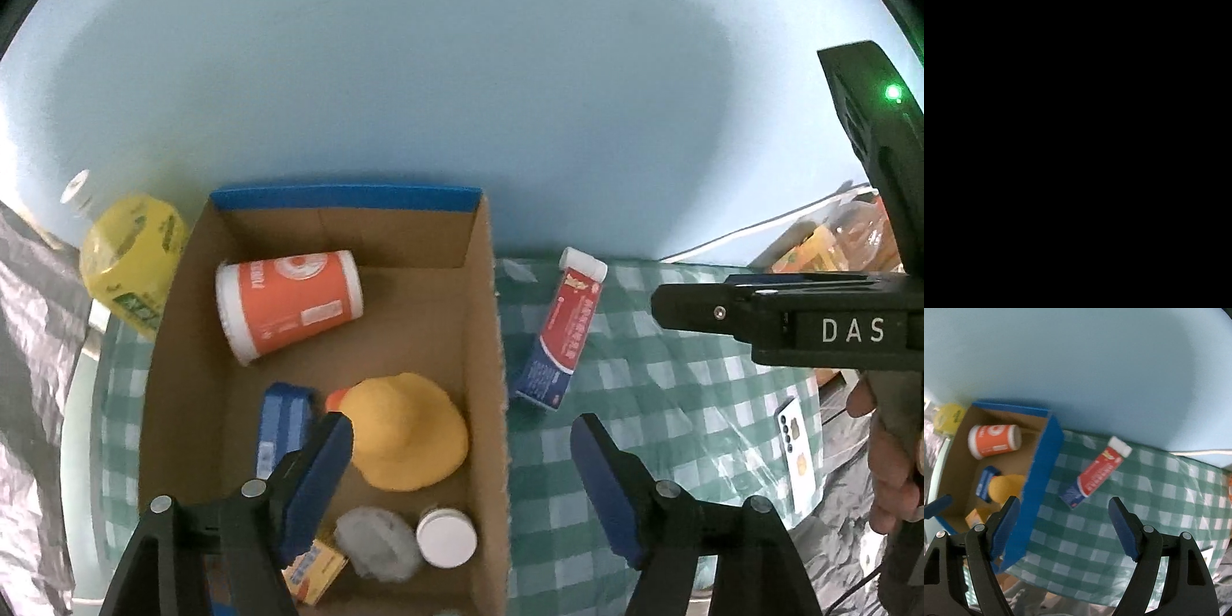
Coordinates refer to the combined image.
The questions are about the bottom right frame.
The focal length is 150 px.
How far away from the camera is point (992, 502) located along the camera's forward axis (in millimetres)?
285

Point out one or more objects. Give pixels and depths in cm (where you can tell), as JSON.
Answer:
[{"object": "box", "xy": [1043, 455]}, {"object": "tube", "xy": [1098, 474], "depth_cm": 27.0}, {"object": "cloth", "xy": [1141, 502], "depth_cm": 26.8}]

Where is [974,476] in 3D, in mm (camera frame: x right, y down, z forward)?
(-257, 33, 294)

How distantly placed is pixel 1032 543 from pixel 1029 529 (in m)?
0.043

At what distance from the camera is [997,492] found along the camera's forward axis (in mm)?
214

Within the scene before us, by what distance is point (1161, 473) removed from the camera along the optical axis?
0.904 feet

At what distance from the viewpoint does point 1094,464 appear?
0.273 meters

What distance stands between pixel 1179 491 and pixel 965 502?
511 mm

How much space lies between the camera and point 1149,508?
0.859 feet

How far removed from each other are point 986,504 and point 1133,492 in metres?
0.333

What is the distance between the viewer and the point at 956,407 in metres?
0.213

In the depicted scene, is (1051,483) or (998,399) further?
(1051,483)

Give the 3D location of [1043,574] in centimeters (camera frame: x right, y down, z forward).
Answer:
(-7.1, 25.1, 24.7)

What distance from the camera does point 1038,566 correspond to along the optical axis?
0.833 ft

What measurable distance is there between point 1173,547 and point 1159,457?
10.30 inches

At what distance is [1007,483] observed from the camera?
226mm
